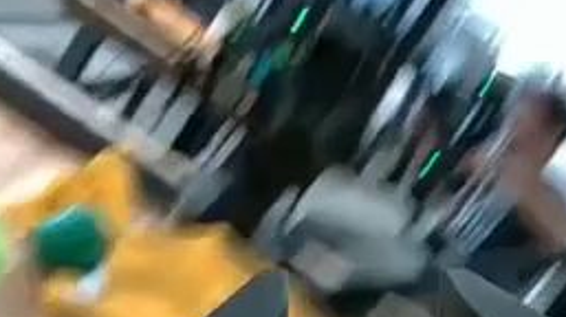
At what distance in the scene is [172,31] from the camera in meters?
1.824

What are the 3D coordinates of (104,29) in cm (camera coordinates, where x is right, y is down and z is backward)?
(-42.7, -30.9, -174.5)

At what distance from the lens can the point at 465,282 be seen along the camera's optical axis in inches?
3.88

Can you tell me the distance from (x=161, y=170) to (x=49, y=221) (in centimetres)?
30.7

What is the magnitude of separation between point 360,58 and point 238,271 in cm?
22.8

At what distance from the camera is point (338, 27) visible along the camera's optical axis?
1.974ft

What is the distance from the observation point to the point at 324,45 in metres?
0.609

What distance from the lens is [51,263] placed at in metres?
0.506

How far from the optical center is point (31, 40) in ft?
12.331

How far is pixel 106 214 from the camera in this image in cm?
58.5

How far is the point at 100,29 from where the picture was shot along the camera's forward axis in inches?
68.98

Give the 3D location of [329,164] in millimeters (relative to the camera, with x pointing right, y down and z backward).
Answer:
(40, 5, -612)

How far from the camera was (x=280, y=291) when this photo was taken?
97 millimetres

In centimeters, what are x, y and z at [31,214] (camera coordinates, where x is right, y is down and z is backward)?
(-19.3, 4.4, -55.6)
